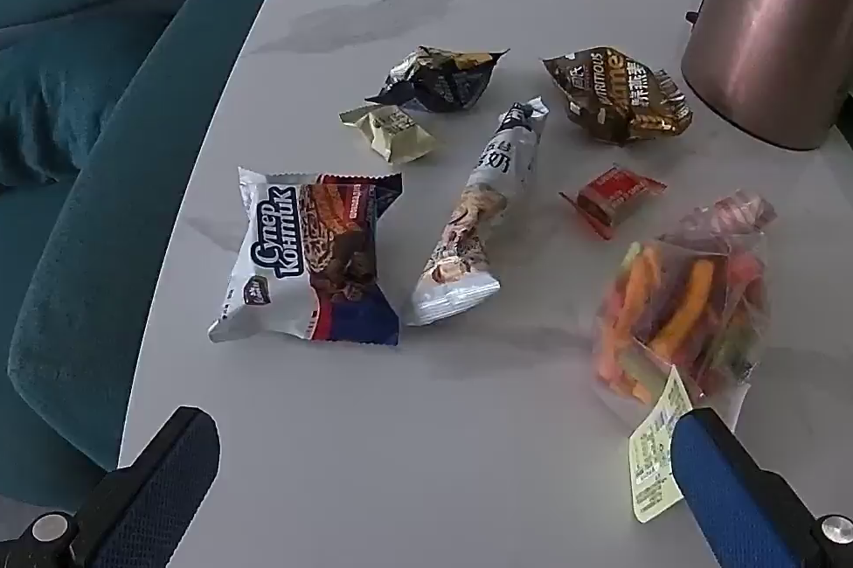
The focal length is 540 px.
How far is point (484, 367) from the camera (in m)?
0.224
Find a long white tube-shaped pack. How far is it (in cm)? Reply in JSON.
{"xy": [481, 219], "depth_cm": 22.7}
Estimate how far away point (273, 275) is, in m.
0.212
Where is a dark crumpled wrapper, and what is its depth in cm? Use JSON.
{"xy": [442, 79], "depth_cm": 30.5}
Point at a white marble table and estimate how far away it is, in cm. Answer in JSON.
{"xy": [438, 543], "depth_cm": 17.7}
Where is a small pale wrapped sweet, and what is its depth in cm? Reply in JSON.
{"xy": [390, 132], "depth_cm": 29.0}
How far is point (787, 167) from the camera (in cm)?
33.1
